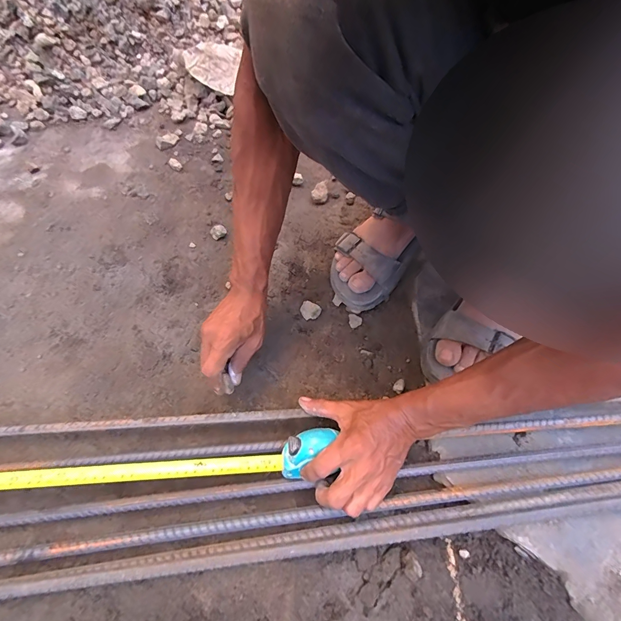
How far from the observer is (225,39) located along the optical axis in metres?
0.76

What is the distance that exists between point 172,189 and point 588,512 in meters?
0.79

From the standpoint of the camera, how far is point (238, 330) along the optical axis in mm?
401

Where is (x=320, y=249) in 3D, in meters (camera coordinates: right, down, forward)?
(0.018, -0.107, 0.606)

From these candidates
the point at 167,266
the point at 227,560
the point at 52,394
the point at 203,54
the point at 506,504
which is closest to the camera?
the point at 227,560

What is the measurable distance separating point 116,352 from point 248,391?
7.95 inches

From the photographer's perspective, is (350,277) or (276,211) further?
(350,277)

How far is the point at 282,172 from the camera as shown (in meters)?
0.40

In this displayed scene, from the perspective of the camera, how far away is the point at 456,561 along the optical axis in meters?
0.39

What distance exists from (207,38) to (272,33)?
728mm

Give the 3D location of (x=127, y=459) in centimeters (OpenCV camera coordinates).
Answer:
(-21.4, 17.4, 39.9)

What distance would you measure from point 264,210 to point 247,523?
34.9 centimetres

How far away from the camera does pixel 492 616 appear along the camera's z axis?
14.16 inches

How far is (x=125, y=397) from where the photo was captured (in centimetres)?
46.2

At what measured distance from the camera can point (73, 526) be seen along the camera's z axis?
386 mm

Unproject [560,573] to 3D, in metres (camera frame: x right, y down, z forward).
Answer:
(0.267, 0.281, 0.365)

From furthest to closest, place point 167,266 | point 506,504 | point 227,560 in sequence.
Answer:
point 167,266 → point 506,504 → point 227,560

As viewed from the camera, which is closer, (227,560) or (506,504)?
(227,560)

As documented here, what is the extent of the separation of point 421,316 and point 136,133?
2.291 feet

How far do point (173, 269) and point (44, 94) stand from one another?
553 millimetres

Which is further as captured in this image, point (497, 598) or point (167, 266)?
point (167, 266)

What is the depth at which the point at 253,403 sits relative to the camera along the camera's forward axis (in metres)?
0.46

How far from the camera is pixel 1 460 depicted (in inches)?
16.10
